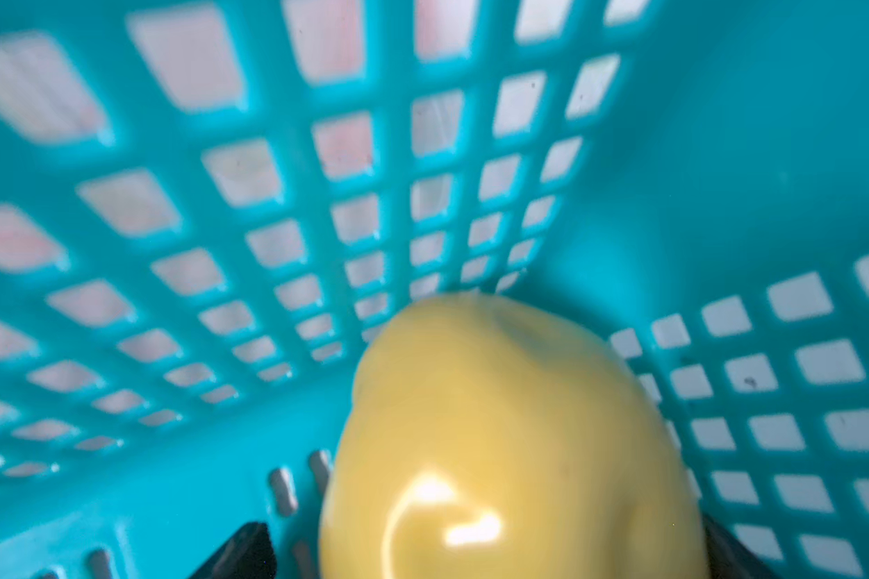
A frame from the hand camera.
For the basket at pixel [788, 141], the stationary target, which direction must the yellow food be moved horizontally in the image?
Right

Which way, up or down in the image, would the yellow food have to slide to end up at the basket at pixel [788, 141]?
Up

